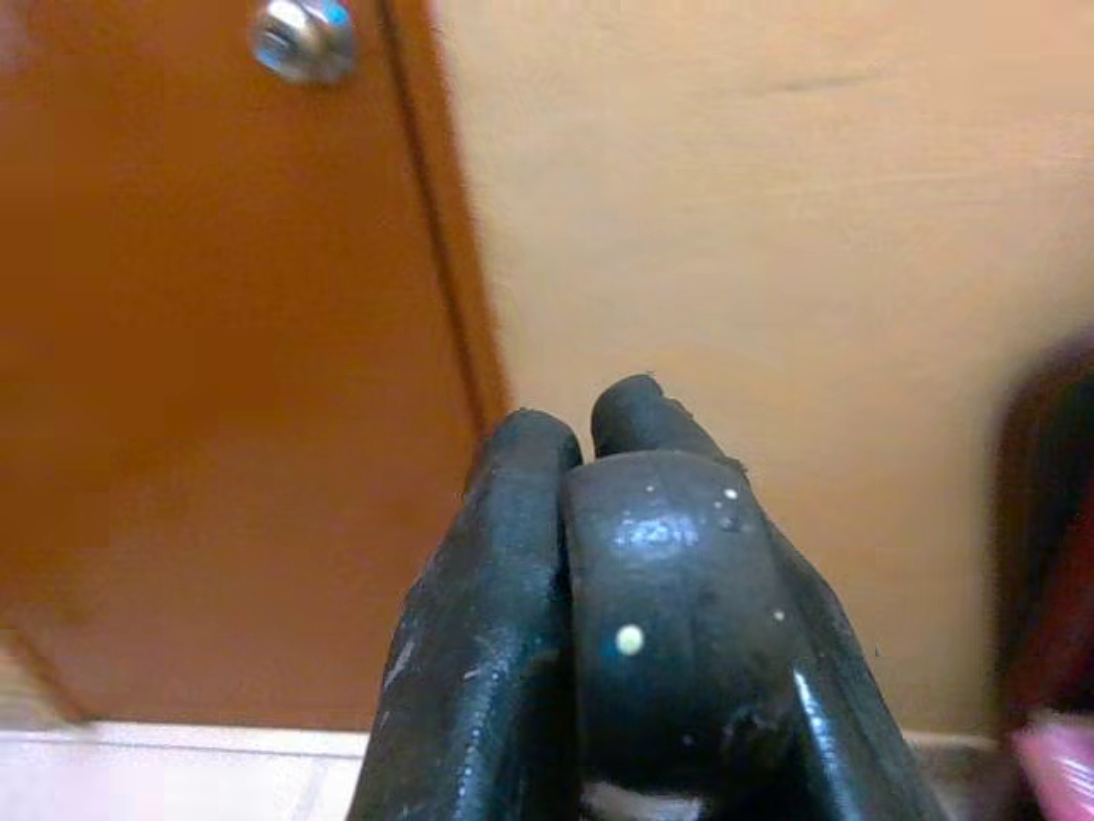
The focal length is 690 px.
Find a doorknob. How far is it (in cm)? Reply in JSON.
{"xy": [305, 36], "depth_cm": 46.2}
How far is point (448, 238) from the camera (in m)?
0.55
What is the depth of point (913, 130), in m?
0.46
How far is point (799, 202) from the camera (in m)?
0.49
